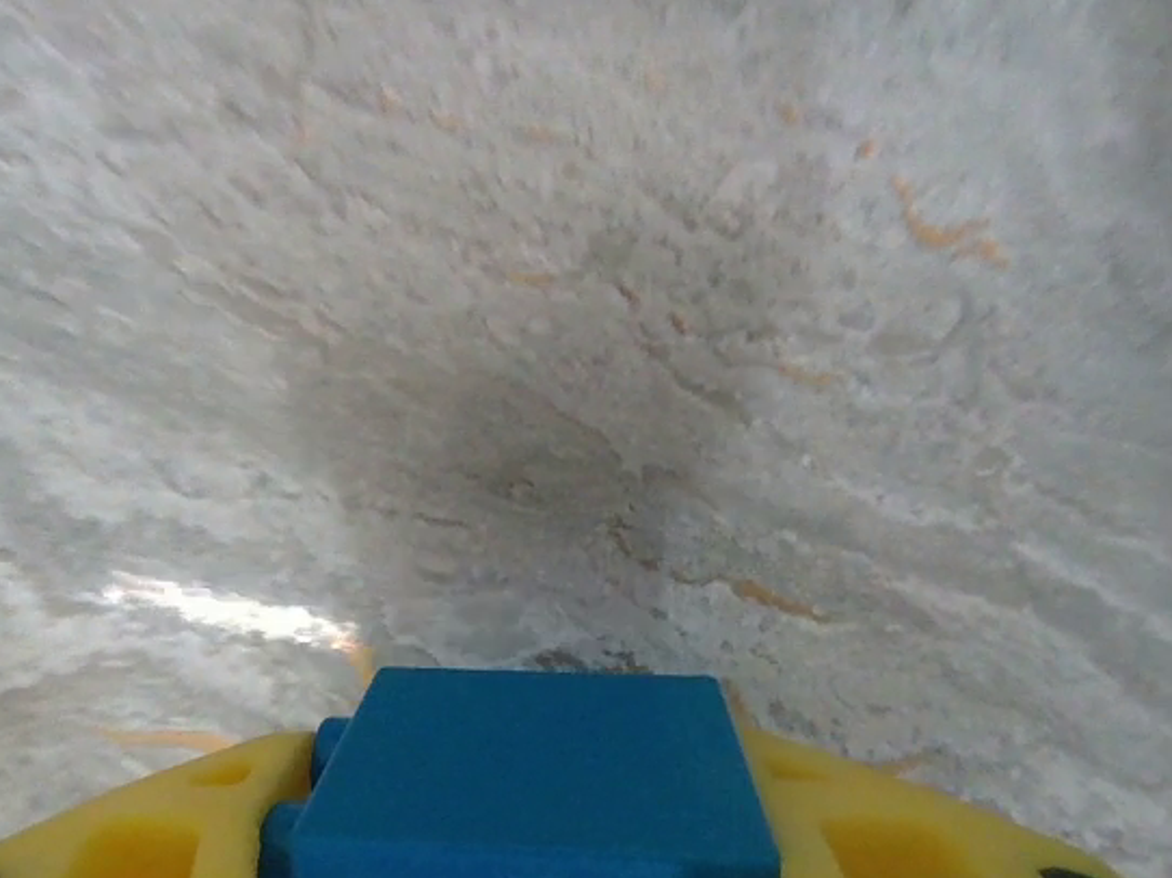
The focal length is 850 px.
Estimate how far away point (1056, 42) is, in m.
0.090
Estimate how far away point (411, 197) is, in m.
0.103
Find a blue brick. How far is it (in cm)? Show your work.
Location: (504, 825)
Edges: (297, 822), (766, 822)
Span in pixels = 766 - 297 = 469 px
Physical span ~ 3.6 cm
Distance = focal length * physical span / span in pixels = 850 * 3.6 / 469 = 6.5 cm
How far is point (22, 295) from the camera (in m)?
0.113
